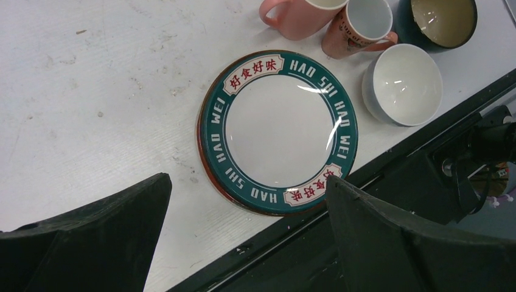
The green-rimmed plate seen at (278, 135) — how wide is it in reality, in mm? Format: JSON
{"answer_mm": 208}
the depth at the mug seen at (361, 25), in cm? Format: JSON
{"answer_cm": 36.1}
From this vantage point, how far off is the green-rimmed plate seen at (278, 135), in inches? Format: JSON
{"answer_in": 13.7}
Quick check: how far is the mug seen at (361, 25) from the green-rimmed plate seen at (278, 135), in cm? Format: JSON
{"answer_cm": 19.2}
